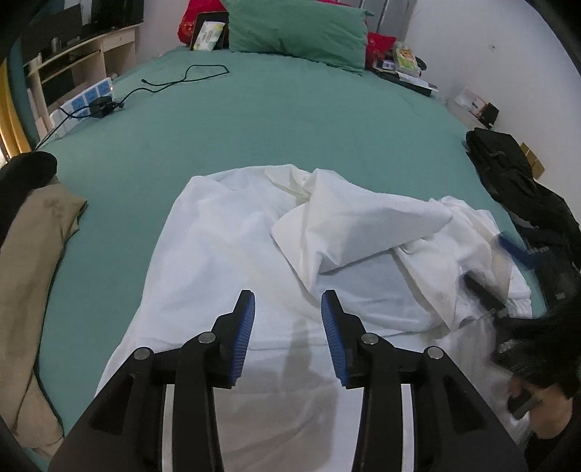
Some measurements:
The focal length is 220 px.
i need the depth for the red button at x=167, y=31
I'd need a view that shows the red button, and this one doesn't.

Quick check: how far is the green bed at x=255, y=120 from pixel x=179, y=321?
approximately 0.312 meters

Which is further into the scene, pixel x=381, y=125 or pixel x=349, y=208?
pixel x=381, y=125

